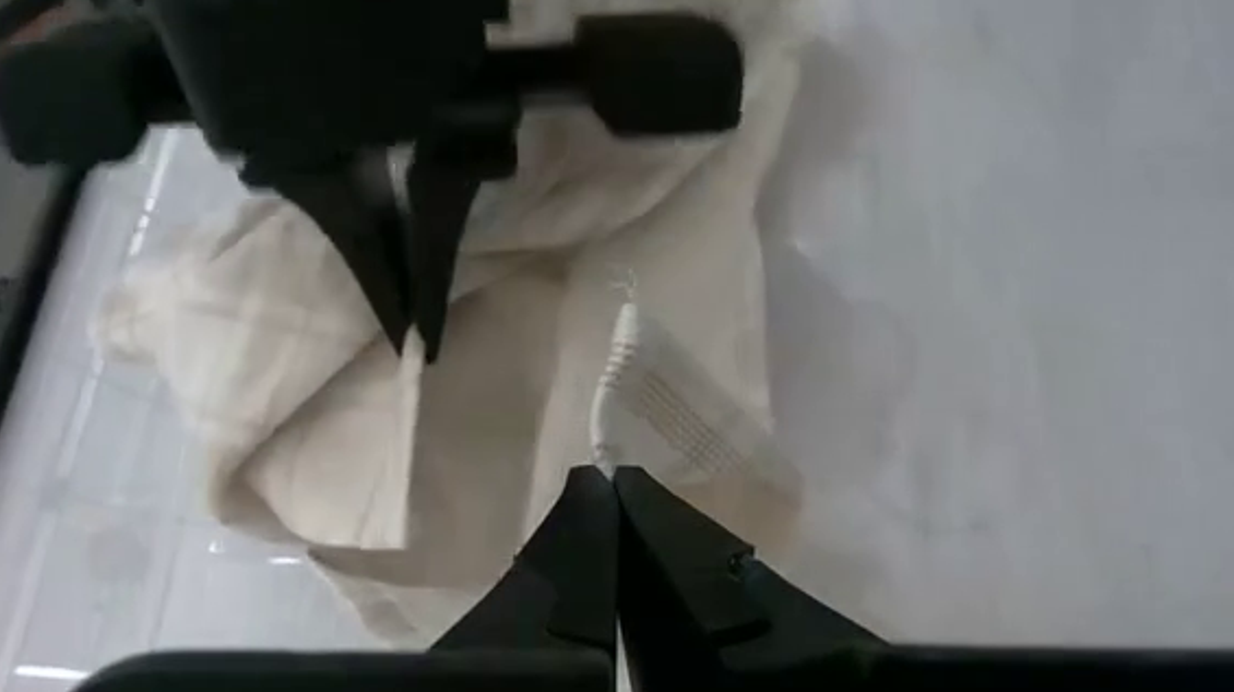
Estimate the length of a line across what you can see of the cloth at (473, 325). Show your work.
True size ≈ 25.2 cm
Endpoints: (210, 503), (785, 114)
Size in pixels = √((785 - 210)² + (503 - 114)²) = 694 px
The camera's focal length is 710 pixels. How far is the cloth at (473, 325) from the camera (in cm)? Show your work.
Distance from the camera = focal length × true size / size in pixels = 710 × 25.2 / 694 = 25.8 cm
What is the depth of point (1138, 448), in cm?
17.4
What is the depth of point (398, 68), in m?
0.135
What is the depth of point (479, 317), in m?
0.266
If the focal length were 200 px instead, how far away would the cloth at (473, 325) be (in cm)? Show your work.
Distance from the camera = focal length × true size / size in pixels = 200 × 25.2 / 694 = 7.3 cm
